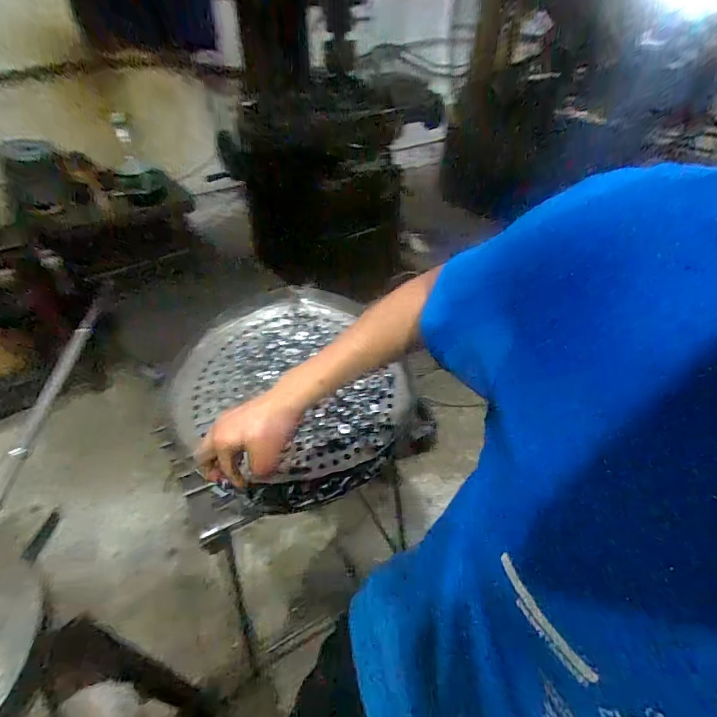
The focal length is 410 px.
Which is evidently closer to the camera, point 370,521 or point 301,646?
point 301,646

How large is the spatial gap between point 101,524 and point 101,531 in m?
0.02

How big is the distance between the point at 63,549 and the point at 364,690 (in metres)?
1.17

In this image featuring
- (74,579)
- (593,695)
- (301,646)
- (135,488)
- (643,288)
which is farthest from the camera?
(135,488)

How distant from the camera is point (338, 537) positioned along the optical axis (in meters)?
1.29

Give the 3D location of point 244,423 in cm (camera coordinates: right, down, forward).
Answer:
(-12.0, 6.8, 42.8)

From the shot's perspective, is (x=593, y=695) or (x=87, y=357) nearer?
(x=593, y=695)

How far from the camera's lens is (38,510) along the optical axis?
120.6 centimetres

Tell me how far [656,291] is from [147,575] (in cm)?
143.2

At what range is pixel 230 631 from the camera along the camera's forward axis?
1171 millimetres

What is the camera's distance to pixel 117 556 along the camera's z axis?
4.014 feet

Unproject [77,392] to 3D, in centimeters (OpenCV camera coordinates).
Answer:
(-107.2, 12.8, 155.2)

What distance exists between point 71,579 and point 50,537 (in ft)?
0.44

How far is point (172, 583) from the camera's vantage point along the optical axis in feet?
3.97

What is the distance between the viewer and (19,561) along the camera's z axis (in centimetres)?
112.0

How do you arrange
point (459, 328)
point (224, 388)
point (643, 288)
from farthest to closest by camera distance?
point (224, 388) > point (459, 328) > point (643, 288)

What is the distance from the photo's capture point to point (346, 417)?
0.63 m

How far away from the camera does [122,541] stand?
1.24 m

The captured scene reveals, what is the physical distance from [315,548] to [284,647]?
266mm

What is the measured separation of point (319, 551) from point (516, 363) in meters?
1.14

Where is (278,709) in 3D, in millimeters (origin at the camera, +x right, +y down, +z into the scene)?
(-187, 821, 953)

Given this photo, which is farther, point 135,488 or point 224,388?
point 135,488

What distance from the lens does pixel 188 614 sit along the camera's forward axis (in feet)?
3.88
